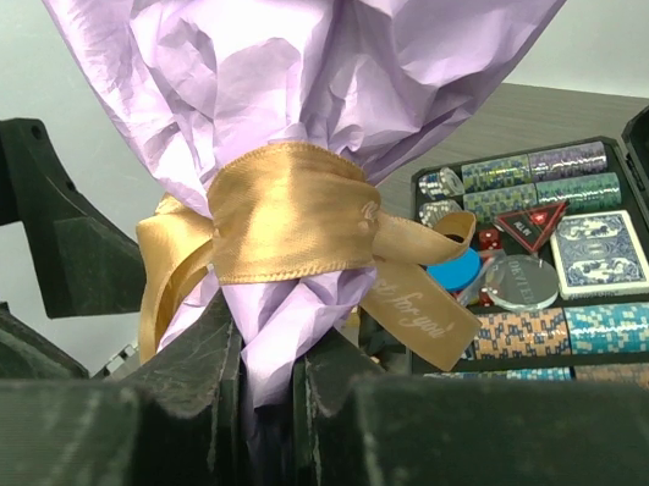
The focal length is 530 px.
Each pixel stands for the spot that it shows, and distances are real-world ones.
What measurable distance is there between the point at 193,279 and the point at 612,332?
1.151ft

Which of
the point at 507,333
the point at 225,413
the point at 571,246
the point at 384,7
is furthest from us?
the point at 571,246

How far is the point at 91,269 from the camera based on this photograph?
24.2 cm

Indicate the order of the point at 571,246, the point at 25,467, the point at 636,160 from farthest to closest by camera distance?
the point at 636,160
the point at 571,246
the point at 25,467

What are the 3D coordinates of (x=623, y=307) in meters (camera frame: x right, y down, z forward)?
(0.219, 0.047, 0.406)

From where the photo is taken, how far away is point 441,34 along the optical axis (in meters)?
0.105

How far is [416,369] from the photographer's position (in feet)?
1.439

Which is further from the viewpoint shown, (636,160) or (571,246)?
(636,160)

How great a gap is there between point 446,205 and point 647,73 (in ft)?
1.100

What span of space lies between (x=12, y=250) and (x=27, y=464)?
2.105 ft

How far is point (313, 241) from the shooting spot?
0.315ft

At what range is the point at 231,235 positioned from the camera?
0.100m

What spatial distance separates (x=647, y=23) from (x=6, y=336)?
0.728 metres

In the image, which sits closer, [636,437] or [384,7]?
[636,437]

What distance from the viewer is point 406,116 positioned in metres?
0.108

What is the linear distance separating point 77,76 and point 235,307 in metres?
0.560

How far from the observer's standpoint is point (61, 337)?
64.6cm

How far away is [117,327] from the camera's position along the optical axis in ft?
2.265

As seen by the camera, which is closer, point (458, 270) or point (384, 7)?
point (384, 7)

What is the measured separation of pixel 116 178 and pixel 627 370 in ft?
1.796

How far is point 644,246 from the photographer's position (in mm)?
456

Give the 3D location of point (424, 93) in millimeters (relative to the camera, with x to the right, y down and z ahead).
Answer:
(19, -29, 104)

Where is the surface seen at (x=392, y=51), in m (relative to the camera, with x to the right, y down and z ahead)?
(0.013, -0.036, 0.101)
